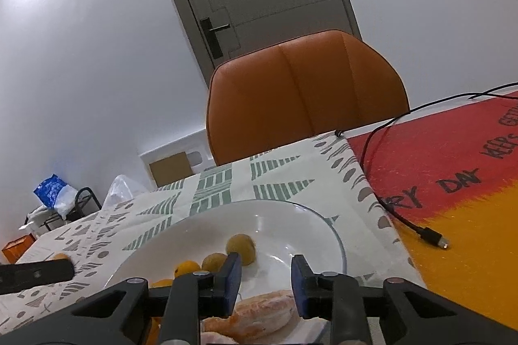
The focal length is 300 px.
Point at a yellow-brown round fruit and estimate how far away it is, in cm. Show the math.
Position in the image: (241, 244)
Endpoints: (229, 238), (255, 257)
Span in pixels = √((255 - 229)² + (257 - 238)²) = 32 px
True span ≈ 2.7 cm
Depth = focal length × true span / span in pixels = 300 × 2.7 / 32 = 25.3 cm
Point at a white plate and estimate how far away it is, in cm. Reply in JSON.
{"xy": [284, 230], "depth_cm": 25.3}
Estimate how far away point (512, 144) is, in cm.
27.8
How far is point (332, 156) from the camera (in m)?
0.38
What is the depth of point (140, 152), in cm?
173.2
